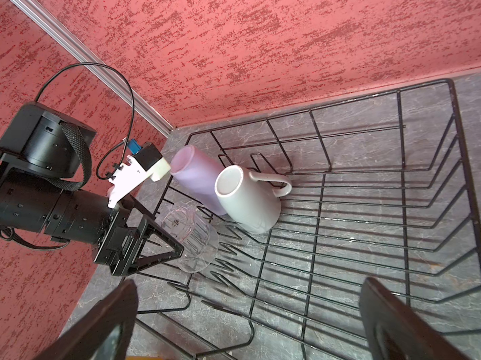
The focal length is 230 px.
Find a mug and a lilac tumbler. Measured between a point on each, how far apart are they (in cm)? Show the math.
Mug: pixel (247, 197), depth ~ 33.5 cm
Lilac tumbler: pixel (196, 170), depth ~ 39.2 cm
Gap across the image ~ 9.5 cm
Depth gap = 39.2 - 33.5 = 5.7 cm
Distance = sqrt(gap across the image**2 + depth gap**2) = sqrt(9.5**2 + 5.7**2) = 11.1 cm
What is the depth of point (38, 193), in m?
0.247
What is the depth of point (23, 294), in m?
0.580
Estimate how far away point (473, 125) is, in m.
0.326
